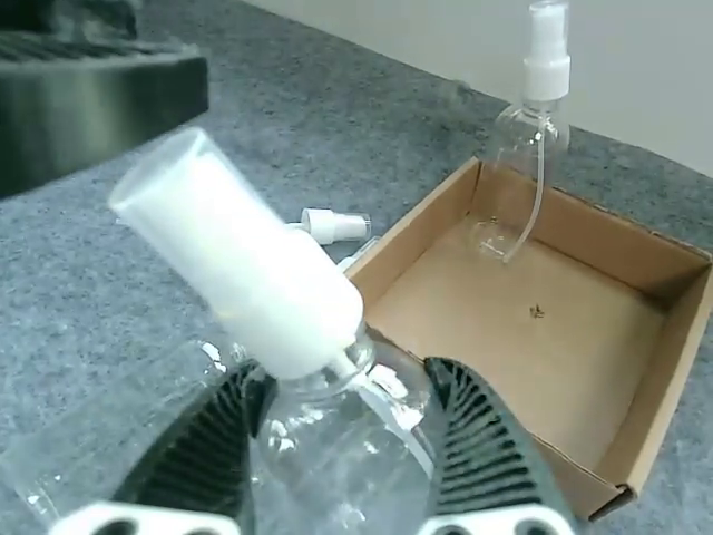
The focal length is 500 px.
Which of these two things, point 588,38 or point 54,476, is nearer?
point 54,476

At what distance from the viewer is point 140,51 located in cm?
11.5

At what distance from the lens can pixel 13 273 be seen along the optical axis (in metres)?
0.29

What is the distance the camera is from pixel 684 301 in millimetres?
275

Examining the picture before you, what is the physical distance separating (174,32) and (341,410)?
0.51 m

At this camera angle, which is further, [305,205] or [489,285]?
[305,205]

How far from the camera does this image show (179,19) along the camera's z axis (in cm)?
51.5

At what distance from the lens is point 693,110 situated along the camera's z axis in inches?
14.53

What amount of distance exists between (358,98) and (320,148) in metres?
0.08

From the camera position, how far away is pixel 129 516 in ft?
0.23

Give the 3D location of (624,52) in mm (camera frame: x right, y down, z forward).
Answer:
(190, -160, 375)

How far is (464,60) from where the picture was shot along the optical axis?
0.45 metres

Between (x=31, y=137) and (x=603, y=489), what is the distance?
0.21 metres

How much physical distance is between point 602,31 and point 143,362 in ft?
1.26

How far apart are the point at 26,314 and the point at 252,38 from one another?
348 mm

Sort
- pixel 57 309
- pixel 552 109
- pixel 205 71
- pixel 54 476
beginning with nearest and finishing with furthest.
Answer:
pixel 205 71 → pixel 54 476 → pixel 552 109 → pixel 57 309

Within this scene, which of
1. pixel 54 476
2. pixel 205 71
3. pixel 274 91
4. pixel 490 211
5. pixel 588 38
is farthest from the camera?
pixel 274 91

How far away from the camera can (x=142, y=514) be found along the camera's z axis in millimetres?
71

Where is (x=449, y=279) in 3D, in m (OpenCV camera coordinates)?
(0.048, 0.007, 0.301)

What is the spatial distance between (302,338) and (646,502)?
0.702 ft

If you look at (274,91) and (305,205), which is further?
(274,91)

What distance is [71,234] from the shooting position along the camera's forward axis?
1.020 feet

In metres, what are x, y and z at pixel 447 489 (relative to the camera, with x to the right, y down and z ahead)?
(0.013, 0.036, 0.083)
